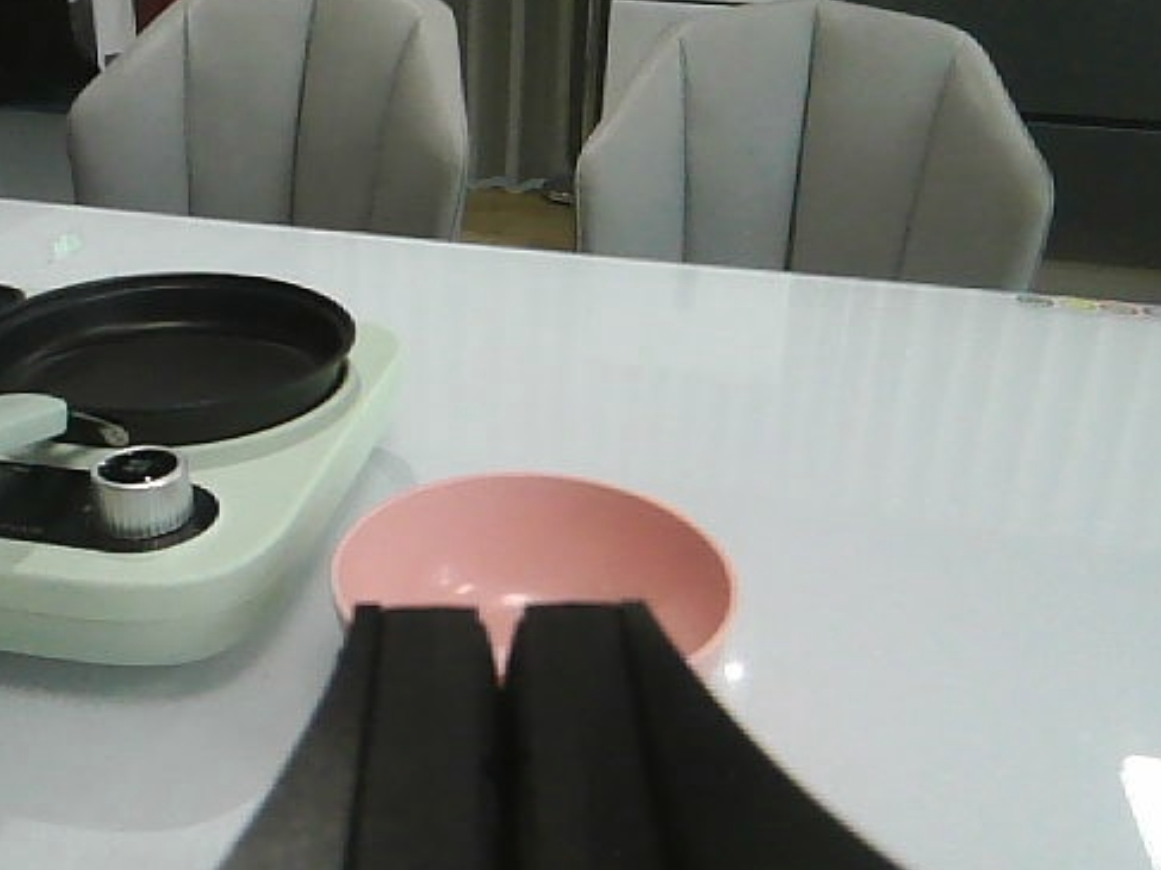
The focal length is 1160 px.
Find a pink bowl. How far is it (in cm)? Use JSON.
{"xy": [535, 558], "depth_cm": 43.6}
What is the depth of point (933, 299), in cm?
82.8
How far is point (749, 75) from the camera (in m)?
1.295
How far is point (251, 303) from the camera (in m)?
0.579
